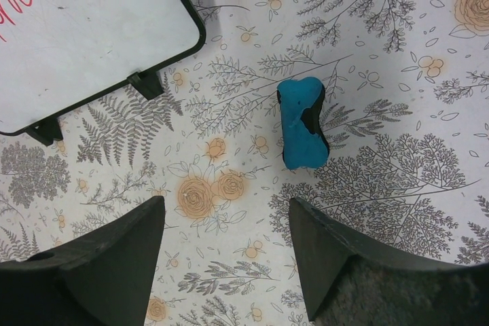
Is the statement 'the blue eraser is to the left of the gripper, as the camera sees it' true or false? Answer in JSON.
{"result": "false"}
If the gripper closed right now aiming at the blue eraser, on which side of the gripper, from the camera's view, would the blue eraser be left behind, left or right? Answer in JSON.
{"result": "right"}
